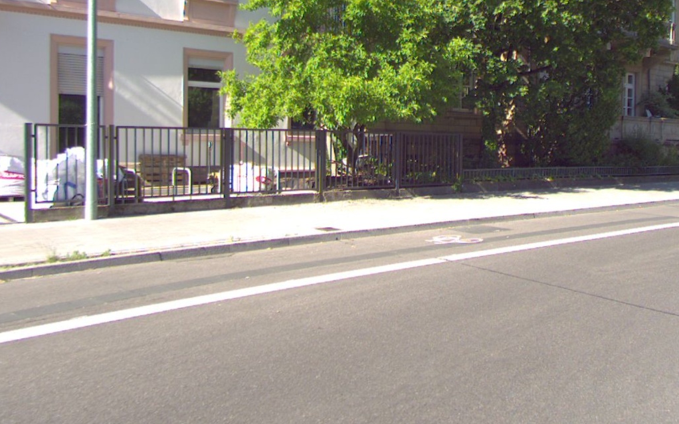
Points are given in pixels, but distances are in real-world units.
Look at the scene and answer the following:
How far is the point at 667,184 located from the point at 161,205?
52.9ft

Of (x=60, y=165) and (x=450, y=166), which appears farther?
(x=450, y=166)

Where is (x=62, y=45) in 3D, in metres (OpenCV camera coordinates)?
(-6.38, -3.73, 15.44)

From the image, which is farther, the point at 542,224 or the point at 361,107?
the point at 361,107

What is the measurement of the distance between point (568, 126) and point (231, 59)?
1033 centimetres

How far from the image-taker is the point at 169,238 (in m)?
9.40

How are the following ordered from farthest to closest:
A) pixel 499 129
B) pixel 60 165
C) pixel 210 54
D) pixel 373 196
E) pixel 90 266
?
1. pixel 499 129
2. pixel 210 54
3. pixel 373 196
4. pixel 60 165
5. pixel 90 266

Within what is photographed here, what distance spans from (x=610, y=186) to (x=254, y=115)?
1136 centimetres

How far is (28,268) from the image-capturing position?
747 cm

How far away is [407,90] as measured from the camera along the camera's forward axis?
14085 millimetres

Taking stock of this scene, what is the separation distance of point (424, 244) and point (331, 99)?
4.96 meters

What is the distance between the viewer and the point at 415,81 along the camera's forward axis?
46.9ft

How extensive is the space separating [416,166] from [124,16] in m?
8.52

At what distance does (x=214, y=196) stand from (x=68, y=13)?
6.08 meters

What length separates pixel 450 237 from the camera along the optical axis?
1050cm

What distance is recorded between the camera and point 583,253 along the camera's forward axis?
353 inches

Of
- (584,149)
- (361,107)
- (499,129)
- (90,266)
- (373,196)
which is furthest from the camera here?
(584,149)

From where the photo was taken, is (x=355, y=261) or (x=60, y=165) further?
(x=60, y=165)

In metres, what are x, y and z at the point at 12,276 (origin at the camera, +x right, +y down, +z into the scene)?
(-3.46, 0.64, 7.36)

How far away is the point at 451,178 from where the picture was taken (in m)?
16.9

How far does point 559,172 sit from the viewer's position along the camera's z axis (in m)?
19.5

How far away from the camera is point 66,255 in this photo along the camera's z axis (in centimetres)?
817

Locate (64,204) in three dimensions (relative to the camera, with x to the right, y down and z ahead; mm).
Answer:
(-4551, -137, 11348)
